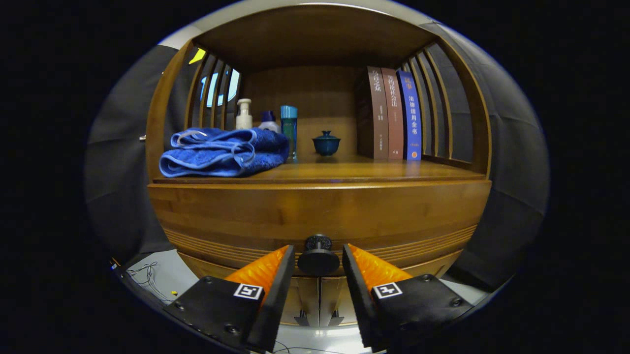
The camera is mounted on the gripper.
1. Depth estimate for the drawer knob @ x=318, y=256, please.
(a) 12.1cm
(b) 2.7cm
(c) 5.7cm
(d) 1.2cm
(a) 12.1cm
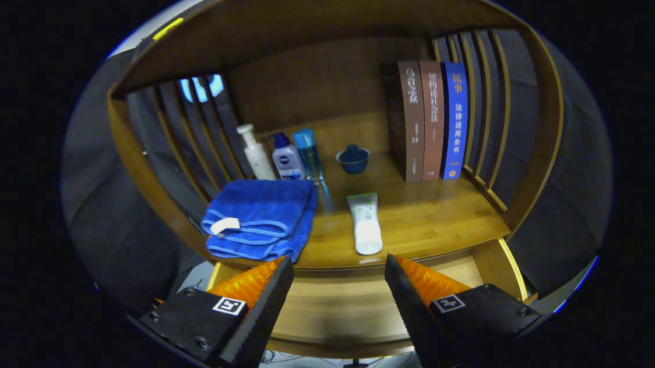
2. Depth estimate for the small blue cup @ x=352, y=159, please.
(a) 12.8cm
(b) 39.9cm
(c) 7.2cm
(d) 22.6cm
(b) 39.9cm
